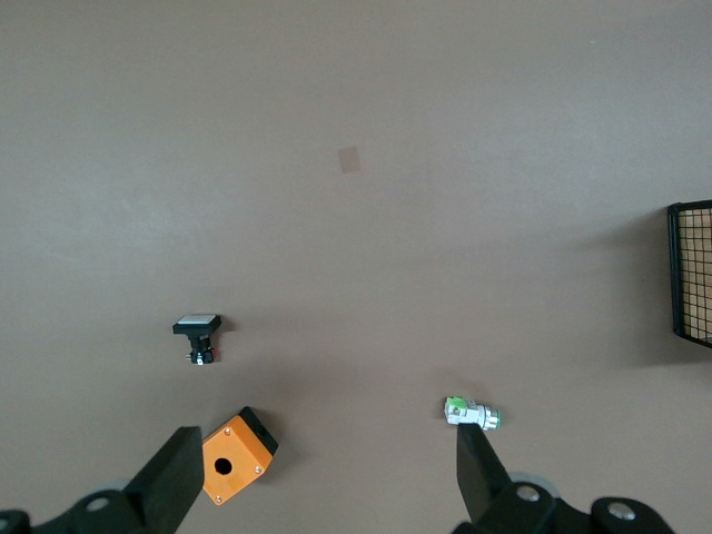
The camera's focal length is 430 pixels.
[request] Where in the image do you see a green-capped white switch, and how far from the camera (in centimetres)?
[reply] column 472, row 414, 51 centimetres
[request] Find an orange box. Give the pixel, then the depth in centimetres.
[reply] column 236, row 455, 51 centimetres
